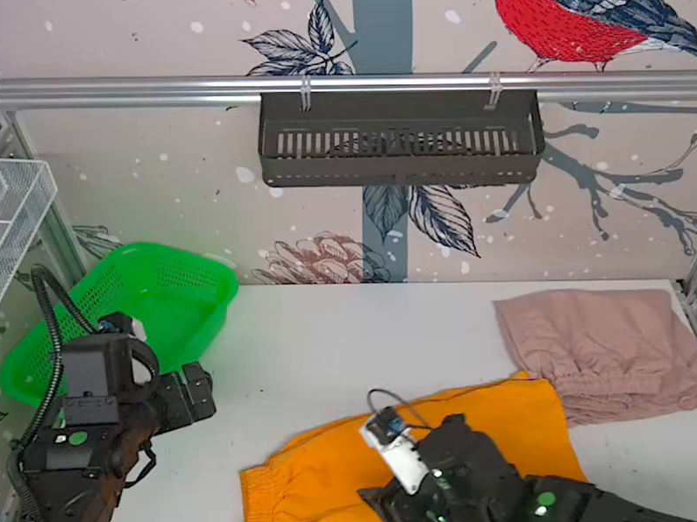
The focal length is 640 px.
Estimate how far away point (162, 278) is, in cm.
119.4
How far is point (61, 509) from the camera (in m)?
0.503
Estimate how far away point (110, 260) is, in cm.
117.9
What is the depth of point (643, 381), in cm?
104.3
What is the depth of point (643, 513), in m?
0.538
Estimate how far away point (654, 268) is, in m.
1.218
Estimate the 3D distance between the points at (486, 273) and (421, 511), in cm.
67.2
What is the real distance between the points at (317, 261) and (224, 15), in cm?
46.2
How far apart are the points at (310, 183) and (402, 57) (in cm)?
23.3
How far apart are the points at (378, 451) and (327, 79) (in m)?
0.585
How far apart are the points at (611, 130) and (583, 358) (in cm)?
37.3
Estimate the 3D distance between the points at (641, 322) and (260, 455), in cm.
69.8
